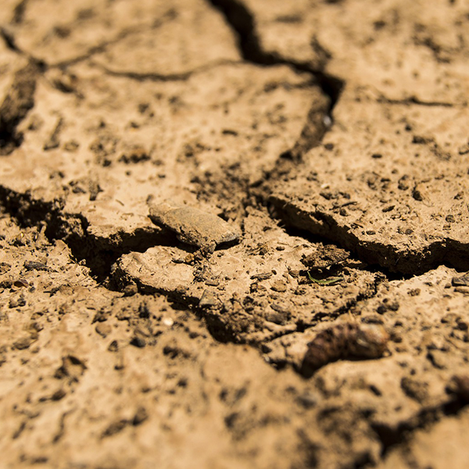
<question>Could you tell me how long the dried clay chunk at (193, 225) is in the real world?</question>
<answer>3.2 centimetres</answer>
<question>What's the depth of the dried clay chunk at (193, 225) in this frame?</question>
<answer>20.9 centimetres</answer>
